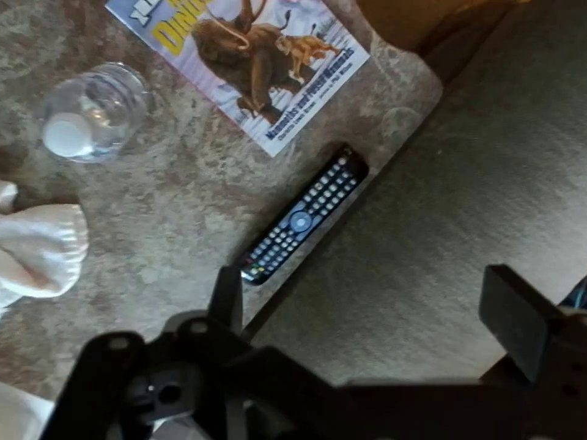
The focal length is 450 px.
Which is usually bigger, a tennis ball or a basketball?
A basketball is usually much bigger than a tennis ball.
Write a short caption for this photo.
A gripper's view of everyday items on a mottled tabletop.
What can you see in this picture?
Looking down at a mottled brown-grey tabletop, I see a clear bottle with a white cap, an illustrated book or magazine, a black remote and some white cloth, with a dark gripper along the bottom.
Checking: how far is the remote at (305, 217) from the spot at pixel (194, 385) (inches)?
16.9 inches.
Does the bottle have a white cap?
Yes, it does.
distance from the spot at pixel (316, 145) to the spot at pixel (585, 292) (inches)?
12.6 inches.
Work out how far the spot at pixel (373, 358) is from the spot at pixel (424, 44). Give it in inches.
36.0 inches.
